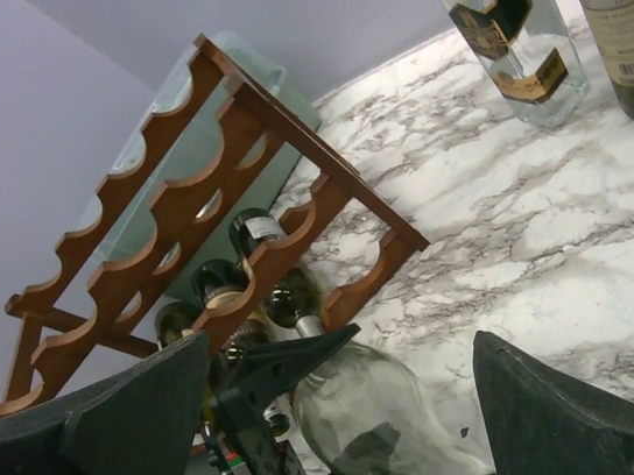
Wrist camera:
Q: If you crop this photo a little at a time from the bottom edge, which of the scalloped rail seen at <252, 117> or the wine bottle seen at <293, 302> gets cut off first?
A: the wine bottle
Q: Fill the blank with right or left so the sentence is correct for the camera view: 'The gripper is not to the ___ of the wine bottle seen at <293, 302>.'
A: left
